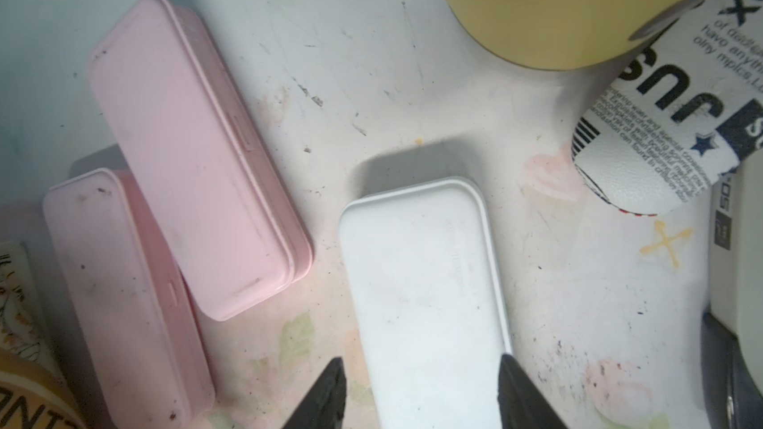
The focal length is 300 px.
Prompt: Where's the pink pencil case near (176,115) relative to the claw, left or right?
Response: Looks like left.

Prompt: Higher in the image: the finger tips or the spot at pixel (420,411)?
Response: In the image, the finger tips appear higher than the spot at pixel (420,411).

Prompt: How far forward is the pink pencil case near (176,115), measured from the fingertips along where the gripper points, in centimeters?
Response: About 13.8 cm.

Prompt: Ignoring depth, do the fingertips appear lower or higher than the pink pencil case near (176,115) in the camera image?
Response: The fingertips are lower in the camera image.

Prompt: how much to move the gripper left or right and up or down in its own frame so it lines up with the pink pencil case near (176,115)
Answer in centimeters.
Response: Move 16.0 cm left and 4.3 cm up.

